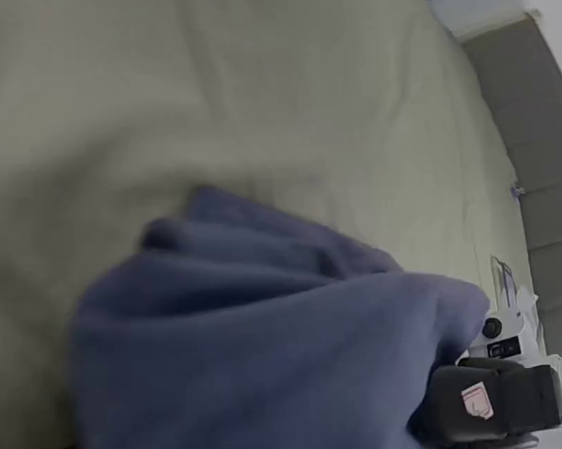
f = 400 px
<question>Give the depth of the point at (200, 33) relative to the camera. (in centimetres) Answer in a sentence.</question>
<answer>The point at (200, 33) lies at roughly 16.0 centimetres from the camera.</answer>
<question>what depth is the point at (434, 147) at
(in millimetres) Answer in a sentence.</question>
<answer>Measured from the camera, the point at (434, 147) is 446 millimetres away.</answer>
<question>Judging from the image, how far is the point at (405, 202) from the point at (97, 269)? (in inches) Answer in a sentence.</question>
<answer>distance from the point at (405, 202) to the point at (97, 269) is roughly 10.1 inches</answer>
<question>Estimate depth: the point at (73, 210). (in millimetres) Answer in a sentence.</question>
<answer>In camera coordinates, the point at (73, 210) has a depth of 96 millimetres.</answer>
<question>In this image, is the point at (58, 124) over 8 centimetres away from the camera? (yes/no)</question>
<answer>Yes.</answer>
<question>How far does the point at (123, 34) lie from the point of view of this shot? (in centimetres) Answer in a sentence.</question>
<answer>From the viewpoint of this photo, the point at (123, 34) is 12.4 centimetres away.</answer>
